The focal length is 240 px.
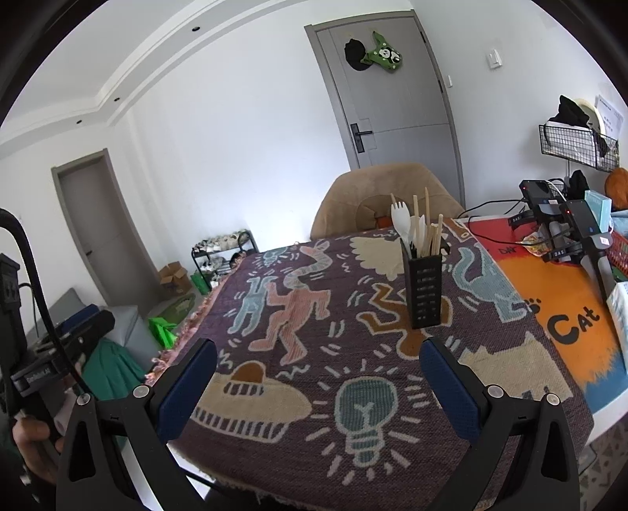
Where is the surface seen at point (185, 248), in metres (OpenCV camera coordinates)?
(-1.468, -0.246, 2.404)

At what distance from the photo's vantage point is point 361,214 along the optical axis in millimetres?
863

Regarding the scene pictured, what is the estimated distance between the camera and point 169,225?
7.472 ft

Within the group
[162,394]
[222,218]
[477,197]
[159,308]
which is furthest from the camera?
[159,308]

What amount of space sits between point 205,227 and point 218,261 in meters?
0.374

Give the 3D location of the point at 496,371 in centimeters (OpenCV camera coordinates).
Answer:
(22.5, 12.7, 22.3)

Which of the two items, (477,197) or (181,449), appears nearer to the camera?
(181,449)

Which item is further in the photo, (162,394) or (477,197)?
(477,197)

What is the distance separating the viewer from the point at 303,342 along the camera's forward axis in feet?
1.278

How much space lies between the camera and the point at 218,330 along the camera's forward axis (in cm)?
48.1

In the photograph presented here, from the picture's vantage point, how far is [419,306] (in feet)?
1.047

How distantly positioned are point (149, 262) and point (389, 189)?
2776mm

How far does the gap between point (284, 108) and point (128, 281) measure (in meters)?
2.365

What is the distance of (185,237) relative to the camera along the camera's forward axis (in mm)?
2325

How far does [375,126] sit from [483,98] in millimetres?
855

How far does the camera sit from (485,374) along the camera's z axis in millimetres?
227

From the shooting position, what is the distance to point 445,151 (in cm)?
149.6
